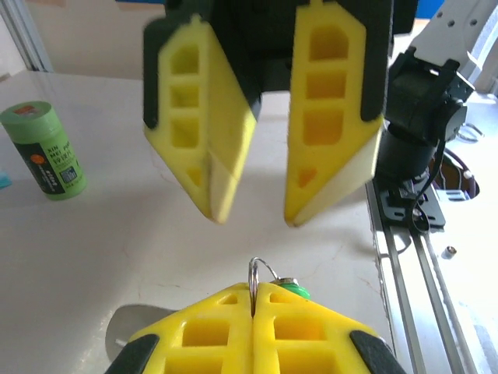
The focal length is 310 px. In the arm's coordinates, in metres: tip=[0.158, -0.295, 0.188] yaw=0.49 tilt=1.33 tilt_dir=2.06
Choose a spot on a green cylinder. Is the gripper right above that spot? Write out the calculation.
Green cylinder: at (32, 124)
Where the gripper would land: below the picture
Gap right in the picture ≈ -0.222 m
Gap up in the picture ≈ 0.225 m
Picture right, in the arm's axes = (cos(yaw), sin(yaw)) = (cos(0.49), sin(0.49)) = (0.882, 0.471)
Picture up, in the arm's axes = (-sin(yaw), cos(yaw)) = (-0.471, 0.882)
Move = gap right × picture right + gap up × picture up = -0.222 × (0.882, 0.471) + 0.225 × (-0.471, 0.882) = (-0.302, 0.094) m
Goal = tip + move = (0.158, -0.295) + (-0.302, 0.094) = (-0.144, -0.201) m
Length of the move = √((-0.302)² + 0.094²) = 0.316 m
Lined up (within 0.02 m)? 0.316 ≥ 0.02, so no
